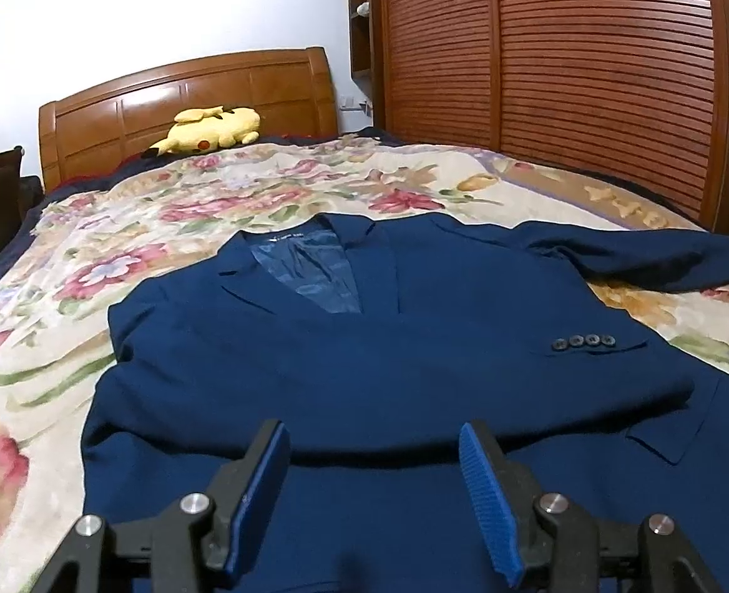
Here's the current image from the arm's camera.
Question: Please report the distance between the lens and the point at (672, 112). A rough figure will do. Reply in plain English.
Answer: In this image, the depth of the point at (672, 112) is roughly 56 cm.

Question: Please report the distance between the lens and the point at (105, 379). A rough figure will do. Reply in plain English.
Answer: In this image, the depth of the point at (105, 379) is roughly 24 cm.

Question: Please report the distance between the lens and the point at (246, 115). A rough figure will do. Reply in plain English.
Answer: In this image, the depth of the point at (246, 115) is roughly 147 cm.

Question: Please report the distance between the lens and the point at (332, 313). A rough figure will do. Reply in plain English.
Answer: In this image, the depth of the point at (332, 313) is roughly 36 cm.

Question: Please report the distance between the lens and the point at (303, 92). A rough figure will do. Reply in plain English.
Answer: In this image, the depth of the point at (303, 92) is roughly 172 cm.

